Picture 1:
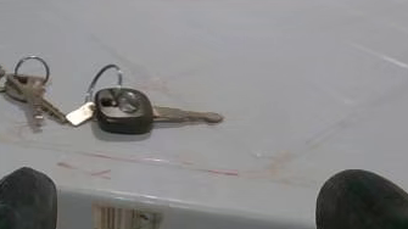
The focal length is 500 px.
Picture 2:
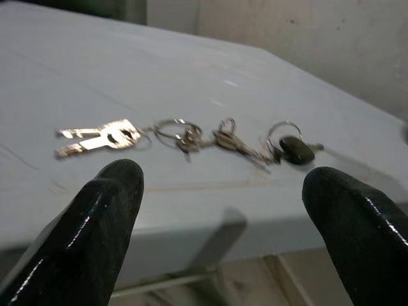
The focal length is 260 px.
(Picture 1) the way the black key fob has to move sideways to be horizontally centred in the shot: right.
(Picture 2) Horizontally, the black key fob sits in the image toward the right.
